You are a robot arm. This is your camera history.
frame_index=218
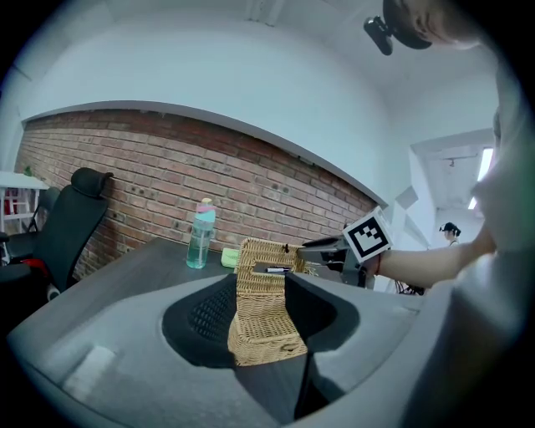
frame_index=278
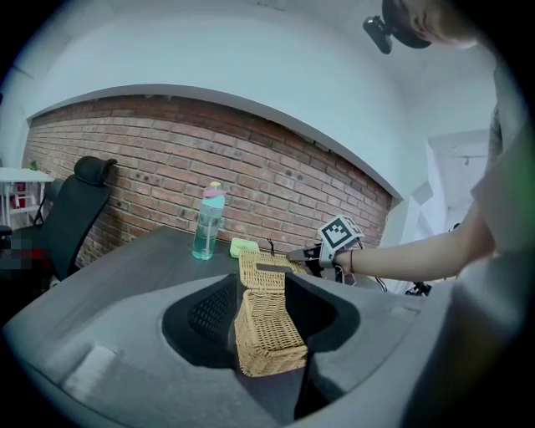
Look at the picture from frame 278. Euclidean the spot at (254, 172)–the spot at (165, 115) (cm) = 60.9
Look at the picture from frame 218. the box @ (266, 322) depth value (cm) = 27.0
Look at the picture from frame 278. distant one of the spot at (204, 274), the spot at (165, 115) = spot at (165, 115)
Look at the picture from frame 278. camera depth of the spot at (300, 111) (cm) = 50.4
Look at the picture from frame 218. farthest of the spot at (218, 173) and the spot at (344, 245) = spot at (218, 173)
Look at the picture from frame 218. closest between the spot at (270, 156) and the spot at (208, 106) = spot at (208, 106)
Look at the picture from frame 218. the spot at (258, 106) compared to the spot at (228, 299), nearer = spot at (228, 299)
